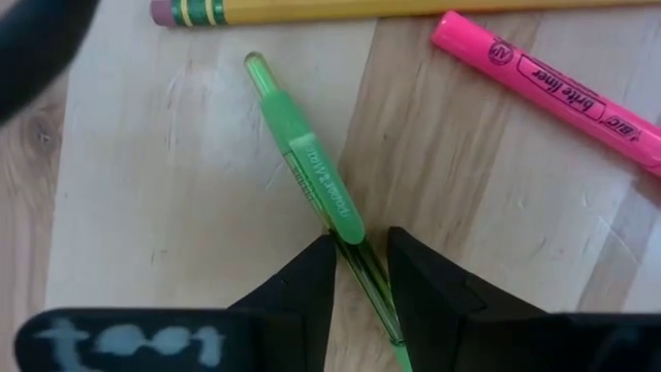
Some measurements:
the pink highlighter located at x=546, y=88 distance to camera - 8 centimeters
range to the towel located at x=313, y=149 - Not in view
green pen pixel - x=309, y=177
